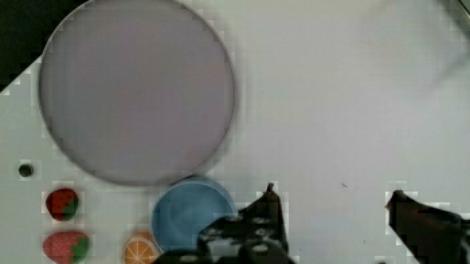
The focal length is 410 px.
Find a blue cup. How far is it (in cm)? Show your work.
Location: (196, 201)
Edge pixels: (156, 240), (219, 186)
Size in pixels = √((219 - 156)² + (240 - 186)²) = 83 px
Physical size ≈ 10.2 cm
Depth = focal length × physical size / size in pixels = 410 × 10.2 / 83 = 50.4 cm
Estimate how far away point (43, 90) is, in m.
0.527
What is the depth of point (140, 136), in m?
0.543
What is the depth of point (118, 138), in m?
0.542
